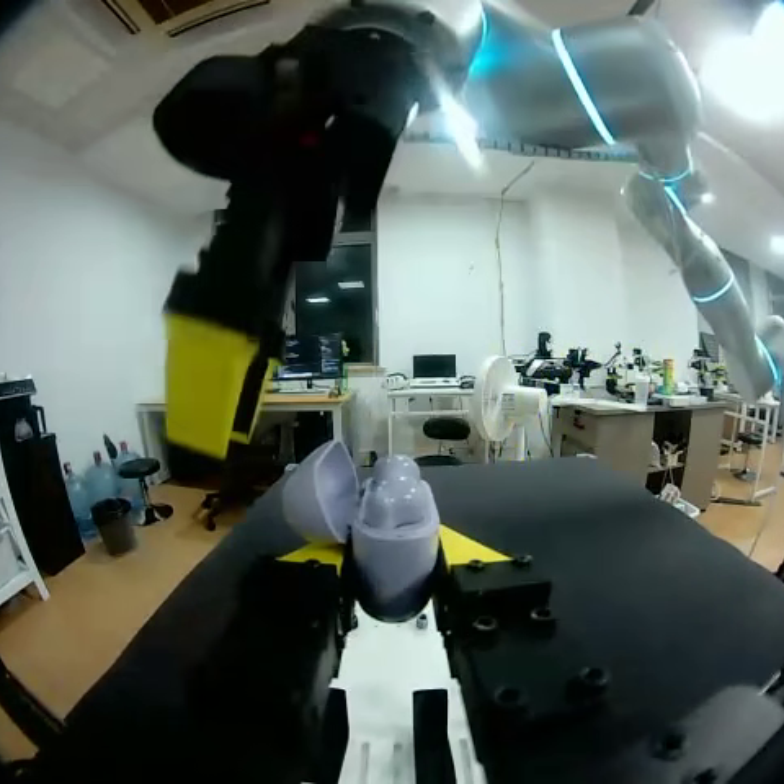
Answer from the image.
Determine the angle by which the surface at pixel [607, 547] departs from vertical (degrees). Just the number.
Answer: 90
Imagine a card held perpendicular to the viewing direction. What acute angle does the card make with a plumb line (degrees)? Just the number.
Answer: 6
